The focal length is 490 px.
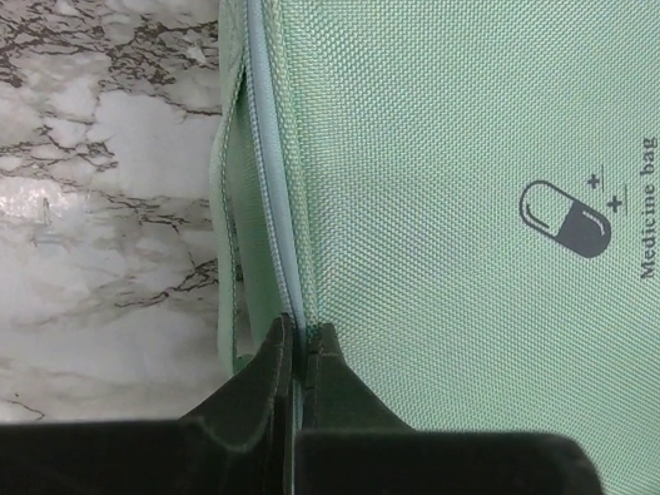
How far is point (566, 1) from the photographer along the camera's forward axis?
172 mm

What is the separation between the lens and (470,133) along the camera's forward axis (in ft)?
0.53

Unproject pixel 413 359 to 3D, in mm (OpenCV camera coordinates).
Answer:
(28, 37, 162)

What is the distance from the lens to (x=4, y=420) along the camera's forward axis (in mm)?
184

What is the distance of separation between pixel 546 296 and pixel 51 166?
0.19 m

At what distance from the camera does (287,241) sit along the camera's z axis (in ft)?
0.46

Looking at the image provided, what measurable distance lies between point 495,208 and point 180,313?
13.4 cm

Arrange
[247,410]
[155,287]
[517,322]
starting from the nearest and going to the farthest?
[247,410]
[517,322]
[155,287]

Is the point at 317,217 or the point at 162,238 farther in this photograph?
the point at 162,238

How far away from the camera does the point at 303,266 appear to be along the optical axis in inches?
5.61

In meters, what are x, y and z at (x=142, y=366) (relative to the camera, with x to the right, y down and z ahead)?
(-0.079, 0.050, 0.204)

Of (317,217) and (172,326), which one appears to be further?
(172,326)

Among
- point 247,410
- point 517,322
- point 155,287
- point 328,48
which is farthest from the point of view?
point 155,287

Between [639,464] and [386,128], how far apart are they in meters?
0.18

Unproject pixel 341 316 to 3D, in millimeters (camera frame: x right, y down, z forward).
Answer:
(4, 22, 152)

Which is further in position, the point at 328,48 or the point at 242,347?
the point at 242,347

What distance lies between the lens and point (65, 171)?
0.19m

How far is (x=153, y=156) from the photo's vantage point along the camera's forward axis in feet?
0.67

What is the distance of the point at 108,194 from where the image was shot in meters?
0.20

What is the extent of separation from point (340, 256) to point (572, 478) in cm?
12.1

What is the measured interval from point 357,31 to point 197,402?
0.16 m

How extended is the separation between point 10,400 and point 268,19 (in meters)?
0.17

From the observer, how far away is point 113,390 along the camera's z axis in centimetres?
20.0
